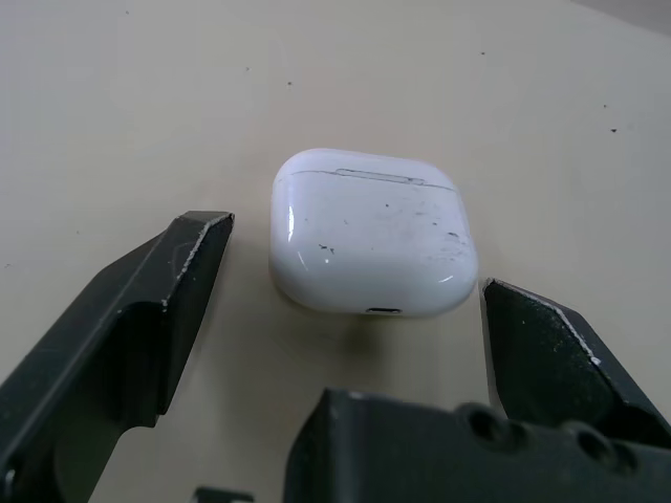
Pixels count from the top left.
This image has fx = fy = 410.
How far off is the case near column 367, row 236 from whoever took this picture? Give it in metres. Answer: 0.090 metres
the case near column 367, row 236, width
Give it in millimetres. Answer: 46 millimetres
